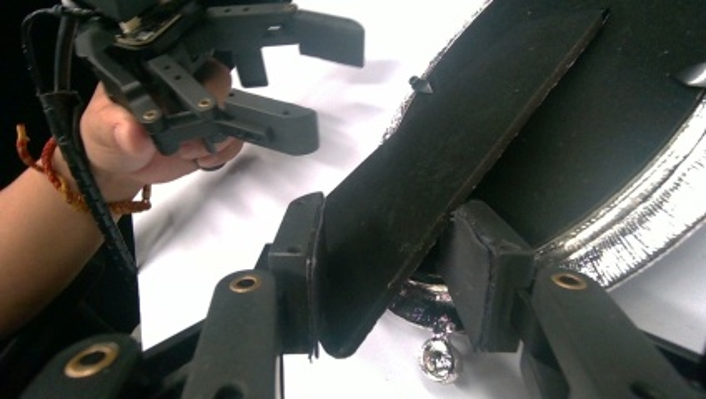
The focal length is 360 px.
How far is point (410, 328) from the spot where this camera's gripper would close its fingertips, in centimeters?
4.1

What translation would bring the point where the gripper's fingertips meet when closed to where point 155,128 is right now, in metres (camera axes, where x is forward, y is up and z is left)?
(0.047, 0.038, 0.096)

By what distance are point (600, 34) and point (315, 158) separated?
0.151 metres

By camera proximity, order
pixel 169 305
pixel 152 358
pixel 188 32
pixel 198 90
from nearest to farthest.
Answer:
1. pixel 152 358
2. pixel 198 90
3. pixel 188 32
4. pixel 169 305

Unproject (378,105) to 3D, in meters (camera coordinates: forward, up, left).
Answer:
(0.210, 0.055, -0.015)

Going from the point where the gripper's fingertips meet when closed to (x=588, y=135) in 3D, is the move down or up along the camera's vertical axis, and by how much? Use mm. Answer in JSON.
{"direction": "up", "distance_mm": 22}

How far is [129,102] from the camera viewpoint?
0.167 meters

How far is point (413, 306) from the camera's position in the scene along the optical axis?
0.320 ft

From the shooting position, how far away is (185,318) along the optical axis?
211 millimetres

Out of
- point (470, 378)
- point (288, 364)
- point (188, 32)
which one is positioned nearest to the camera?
point (470, 378)

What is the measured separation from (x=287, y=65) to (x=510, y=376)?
1.018 feet

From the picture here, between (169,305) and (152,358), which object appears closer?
(152,358)

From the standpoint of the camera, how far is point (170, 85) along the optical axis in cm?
16.7

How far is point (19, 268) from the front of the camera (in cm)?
26.8

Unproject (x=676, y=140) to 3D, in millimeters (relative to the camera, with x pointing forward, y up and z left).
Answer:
(73, 12, -66)

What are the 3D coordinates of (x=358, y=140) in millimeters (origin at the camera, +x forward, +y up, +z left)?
(203, 33, -4)

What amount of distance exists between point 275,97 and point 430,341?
0.261m

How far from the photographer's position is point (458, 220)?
8.1 cm

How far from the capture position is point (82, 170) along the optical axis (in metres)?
0.233

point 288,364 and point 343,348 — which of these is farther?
point 288,364

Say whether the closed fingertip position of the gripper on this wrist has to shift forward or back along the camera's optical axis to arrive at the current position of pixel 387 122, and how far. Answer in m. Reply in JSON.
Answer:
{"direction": "forward", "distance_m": 0.083}

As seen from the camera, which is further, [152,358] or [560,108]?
[560,108]

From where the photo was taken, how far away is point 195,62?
204mm

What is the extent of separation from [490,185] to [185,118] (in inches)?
5.27

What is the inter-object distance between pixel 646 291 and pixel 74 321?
421 millimetres

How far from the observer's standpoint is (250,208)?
0.234 meters

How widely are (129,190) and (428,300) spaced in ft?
0.822
